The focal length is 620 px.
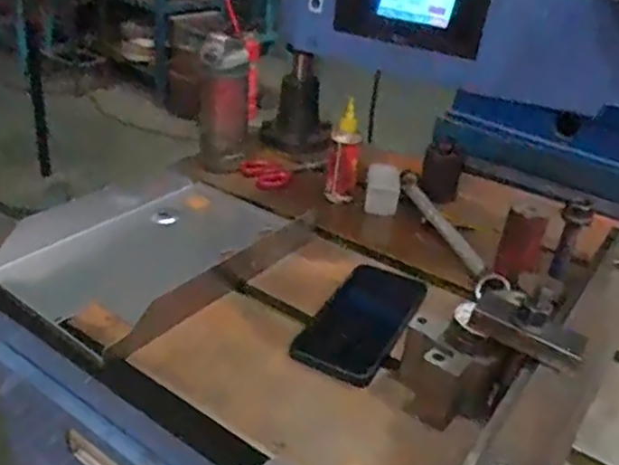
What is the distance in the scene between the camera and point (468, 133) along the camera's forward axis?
82.7 cm

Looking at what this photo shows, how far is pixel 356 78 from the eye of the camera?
104.9 cm

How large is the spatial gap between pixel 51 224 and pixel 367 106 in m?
0.600

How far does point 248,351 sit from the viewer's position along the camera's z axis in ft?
1.847

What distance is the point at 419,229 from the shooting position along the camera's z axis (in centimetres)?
79.3

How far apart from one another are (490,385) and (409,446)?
0.272 feet

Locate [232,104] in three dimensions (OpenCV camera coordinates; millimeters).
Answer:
(-116, -193, 927)

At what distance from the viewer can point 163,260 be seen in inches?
30.42

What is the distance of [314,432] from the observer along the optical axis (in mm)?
493

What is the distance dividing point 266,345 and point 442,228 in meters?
0.289

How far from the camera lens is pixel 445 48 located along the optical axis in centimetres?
78.0

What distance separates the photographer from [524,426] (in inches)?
16.07

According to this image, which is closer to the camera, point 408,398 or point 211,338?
point 408,398

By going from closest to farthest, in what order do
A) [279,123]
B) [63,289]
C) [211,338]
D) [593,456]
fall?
[593,456] < [211,338] < [63,289] < [279,123]

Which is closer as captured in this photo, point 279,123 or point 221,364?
point 221,364

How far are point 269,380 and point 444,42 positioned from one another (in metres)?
0.479

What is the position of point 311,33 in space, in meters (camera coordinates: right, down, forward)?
(0.002, -0.300, 0.937)

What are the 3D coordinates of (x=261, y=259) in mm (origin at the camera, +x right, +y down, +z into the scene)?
(-52, 29, 659)

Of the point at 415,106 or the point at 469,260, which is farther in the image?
the point at 415,106

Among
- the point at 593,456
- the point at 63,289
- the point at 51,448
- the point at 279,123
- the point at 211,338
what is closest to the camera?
the point at 593,456

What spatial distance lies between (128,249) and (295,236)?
0.210m

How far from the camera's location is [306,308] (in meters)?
0.620

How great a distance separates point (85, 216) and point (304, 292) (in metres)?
0.302
